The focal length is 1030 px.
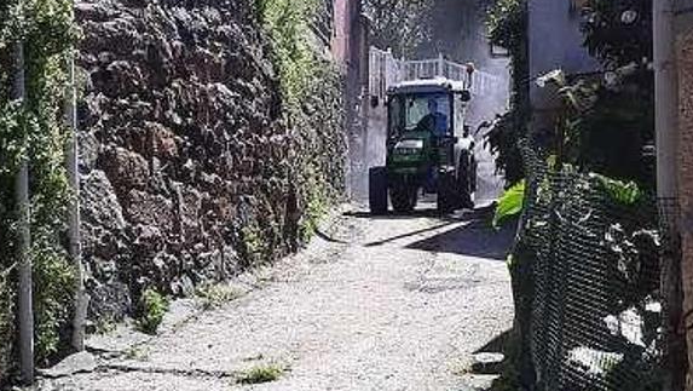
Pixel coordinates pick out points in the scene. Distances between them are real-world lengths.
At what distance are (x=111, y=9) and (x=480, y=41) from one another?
1209 inches

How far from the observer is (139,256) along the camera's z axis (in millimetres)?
8469

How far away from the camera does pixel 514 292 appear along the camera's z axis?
620cm

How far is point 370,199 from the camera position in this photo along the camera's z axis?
19.6 m

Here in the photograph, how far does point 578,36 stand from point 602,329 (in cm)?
1252

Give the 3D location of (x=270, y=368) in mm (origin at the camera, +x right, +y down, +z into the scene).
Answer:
(-506, 1148, 6887)

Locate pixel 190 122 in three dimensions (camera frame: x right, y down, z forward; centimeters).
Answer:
(-150, -70, 992)

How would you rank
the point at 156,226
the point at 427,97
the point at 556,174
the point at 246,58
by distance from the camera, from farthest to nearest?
the point at 427,97 > the point at 246,58 > the point at 156,226 > the point at 556,174

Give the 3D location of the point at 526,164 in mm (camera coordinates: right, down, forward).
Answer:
(984, -172, 5611)

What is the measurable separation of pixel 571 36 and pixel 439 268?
18.6ft

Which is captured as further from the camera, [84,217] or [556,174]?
[84,217]

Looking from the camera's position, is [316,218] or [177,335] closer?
[177,335]

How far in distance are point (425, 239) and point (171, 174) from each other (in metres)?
6.15

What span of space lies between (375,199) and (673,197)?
1733cm

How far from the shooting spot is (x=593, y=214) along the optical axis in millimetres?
4039

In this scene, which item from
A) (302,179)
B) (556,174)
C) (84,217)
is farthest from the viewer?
(302,179)

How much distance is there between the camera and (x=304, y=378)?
684 centimetres

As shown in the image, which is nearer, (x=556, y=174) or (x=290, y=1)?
(x=556, y=174)

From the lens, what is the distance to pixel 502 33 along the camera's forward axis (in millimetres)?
18653

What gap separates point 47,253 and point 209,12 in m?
4.52

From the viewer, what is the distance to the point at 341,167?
1953cm

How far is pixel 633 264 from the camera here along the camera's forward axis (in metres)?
3.98

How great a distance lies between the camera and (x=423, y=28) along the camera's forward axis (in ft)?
126
